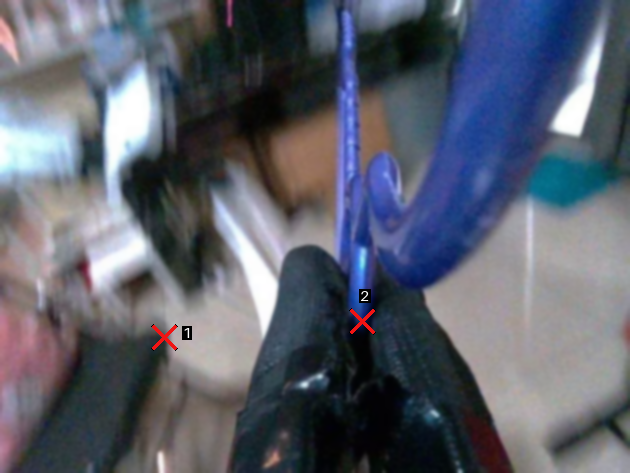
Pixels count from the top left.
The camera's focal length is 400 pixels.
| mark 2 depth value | 7.1 cm |
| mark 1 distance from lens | 88.6 cm |
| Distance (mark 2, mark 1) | 91.6 cm |
